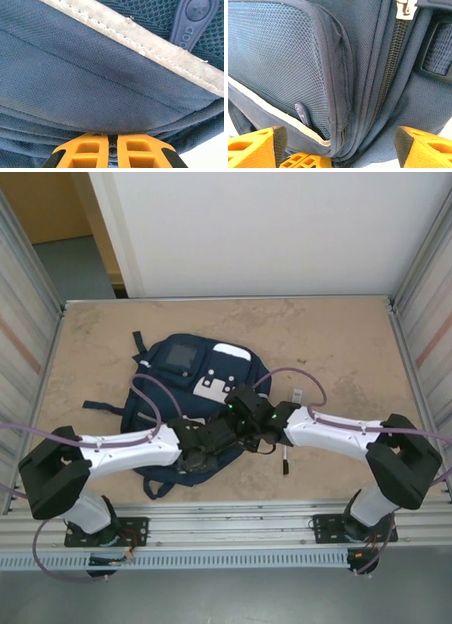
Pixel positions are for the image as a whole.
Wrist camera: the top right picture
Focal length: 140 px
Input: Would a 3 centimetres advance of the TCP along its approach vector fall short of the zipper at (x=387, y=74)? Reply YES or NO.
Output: NO
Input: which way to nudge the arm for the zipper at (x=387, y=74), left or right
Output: right
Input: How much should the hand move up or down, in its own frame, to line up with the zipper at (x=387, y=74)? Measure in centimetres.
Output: up by 3.5 centimetres
